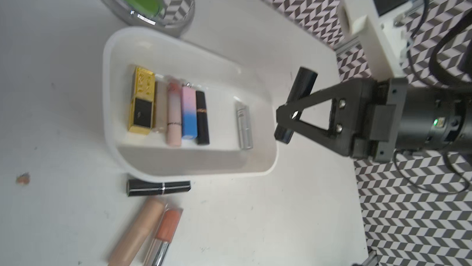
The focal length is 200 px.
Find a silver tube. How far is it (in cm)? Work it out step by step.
Position in the image: (244, 128)
Edge pixels: (241, 102), (246, 150)
Size in pixels = √((246 − 241)² + (150 − 102)²) = 48 px
Actual size ≈ 9.3 cm
Depth = focal length × actual size ÷ size in pixels = 200 × 9.3 ÷ 48 = 38.8 cm
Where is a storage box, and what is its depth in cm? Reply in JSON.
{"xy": [107, 70], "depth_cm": 20.8}
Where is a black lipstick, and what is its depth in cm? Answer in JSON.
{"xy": [305, 81], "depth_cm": 20.5}
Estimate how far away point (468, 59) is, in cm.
16.0
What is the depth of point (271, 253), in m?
0.399
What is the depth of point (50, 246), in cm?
20.2
